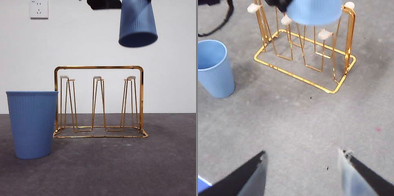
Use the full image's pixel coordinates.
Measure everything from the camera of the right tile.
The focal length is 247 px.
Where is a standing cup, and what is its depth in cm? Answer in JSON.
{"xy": [210, 69], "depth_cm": 45.7}
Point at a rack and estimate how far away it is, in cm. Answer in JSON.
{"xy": [306, 49], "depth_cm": 62.5}
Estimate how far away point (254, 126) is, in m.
0.507
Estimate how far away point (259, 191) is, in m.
0.114
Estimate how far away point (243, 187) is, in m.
0.090
